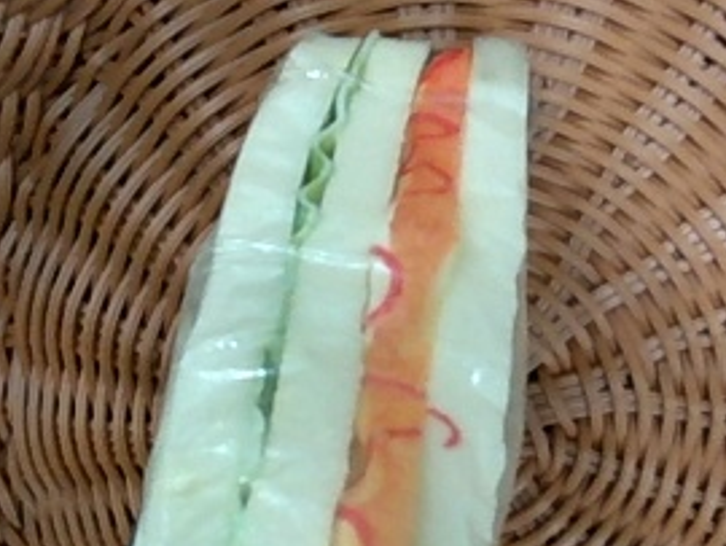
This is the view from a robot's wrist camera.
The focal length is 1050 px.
What is the distance between the camera and the sandwich at 329,485?
=> 5.6 inches
Estimate how far from the lens point 560,493 is.
=> 9.0 inches
Between point 598,391 and the sandwich at 329,485, what's the distance?
=> 4.0 inches
What distance is point 283,36 from the camera at?
=> 8.6 inches
Depth of point 630,125 from the viewer?
=> 8.4 inches
Is point 700,100 farther from the camera than point 447,291?
=> Yes
Find the depth of point 598,391.
=> 8.9 inches
